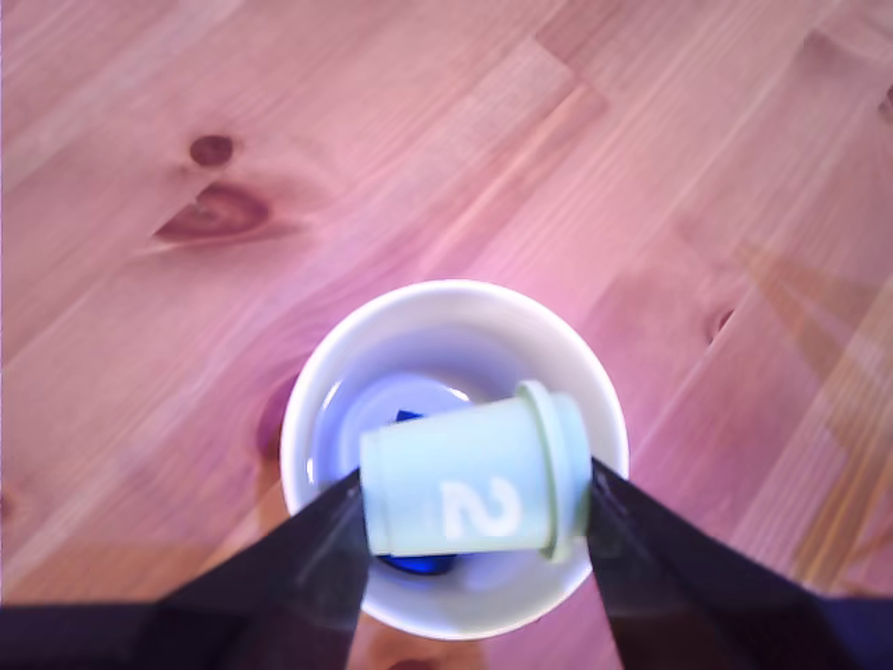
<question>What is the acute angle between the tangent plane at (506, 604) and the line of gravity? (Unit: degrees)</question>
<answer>about 13 degrees</answer>
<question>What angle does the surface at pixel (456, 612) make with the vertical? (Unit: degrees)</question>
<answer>about 12 degrees</answer>
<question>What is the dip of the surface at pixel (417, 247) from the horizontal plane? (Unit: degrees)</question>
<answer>about 0 degrees</answer>
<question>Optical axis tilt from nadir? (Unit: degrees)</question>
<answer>about 17 degrees</answer>
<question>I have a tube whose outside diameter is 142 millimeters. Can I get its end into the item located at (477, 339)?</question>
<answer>nope</answer>
